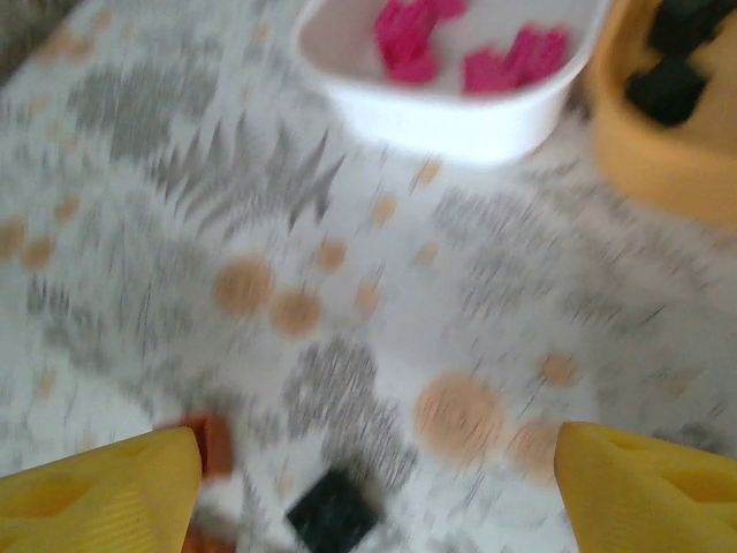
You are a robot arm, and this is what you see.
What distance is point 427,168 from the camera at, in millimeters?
Roughly 277 millimeters.
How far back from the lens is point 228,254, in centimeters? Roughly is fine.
Roughly 29 centimeters.
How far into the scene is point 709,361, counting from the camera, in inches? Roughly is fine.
Roughly 8 inches.
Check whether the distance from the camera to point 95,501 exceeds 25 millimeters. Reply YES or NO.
YES.
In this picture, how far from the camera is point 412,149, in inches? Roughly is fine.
Roughly 11 inches.
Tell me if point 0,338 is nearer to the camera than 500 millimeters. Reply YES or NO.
YES.
